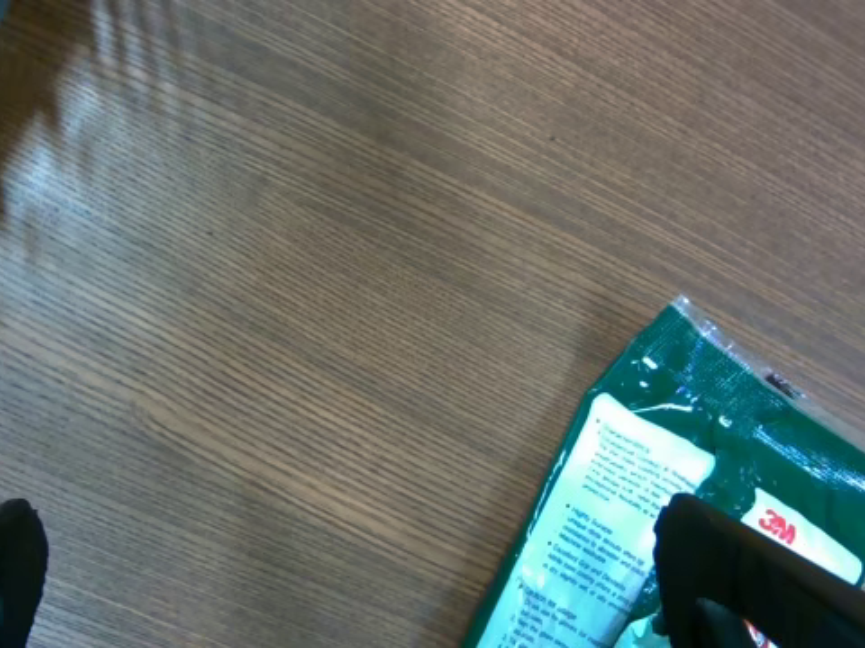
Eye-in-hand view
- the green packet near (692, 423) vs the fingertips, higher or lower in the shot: higher
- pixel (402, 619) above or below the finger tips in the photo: below
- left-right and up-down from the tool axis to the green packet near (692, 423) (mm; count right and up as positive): [+133, -61]
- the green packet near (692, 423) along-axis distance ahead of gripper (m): 0.12
